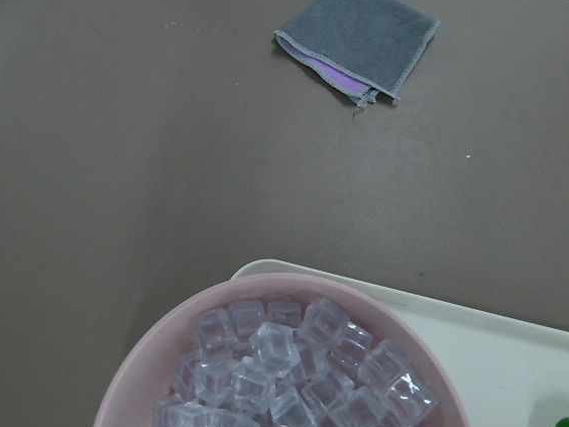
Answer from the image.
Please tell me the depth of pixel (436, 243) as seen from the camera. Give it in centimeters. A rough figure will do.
Pixel (436, 243) lies at roughly 39 centimeters from the camera.
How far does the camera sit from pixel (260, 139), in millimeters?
The distance between the lens and pixel (260, 139) is 426 millimeters.
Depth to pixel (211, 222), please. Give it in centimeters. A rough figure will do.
Pixel (211, 222) appears at a camera distance of 39 centimeters.
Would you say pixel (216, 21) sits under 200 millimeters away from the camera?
nope
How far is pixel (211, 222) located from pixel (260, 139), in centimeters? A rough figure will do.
From pixel (211, 222) to pixel (260, 139) it is 9 centimeters.
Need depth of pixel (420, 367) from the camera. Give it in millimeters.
Pixel (420, 367) appears at a camera distance of 270 millimeters.
